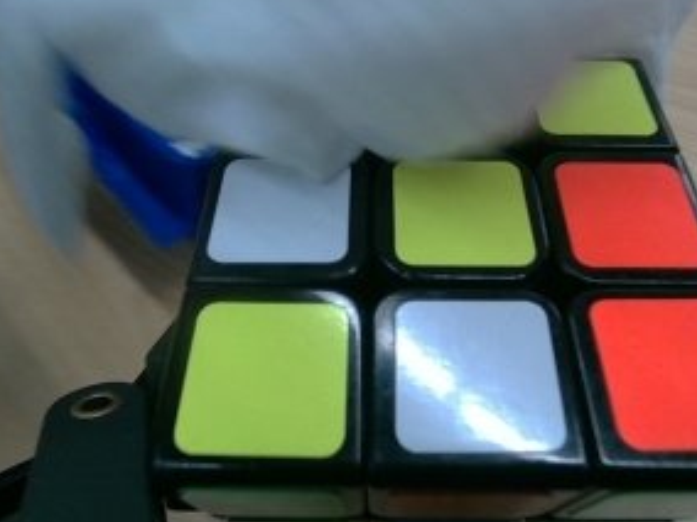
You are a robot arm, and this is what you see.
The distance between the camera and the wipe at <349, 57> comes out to 0.066 meters.
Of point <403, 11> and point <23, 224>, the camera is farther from point <23, 224>.
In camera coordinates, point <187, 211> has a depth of 0.162 meters.
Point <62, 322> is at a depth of 0.174 meters.
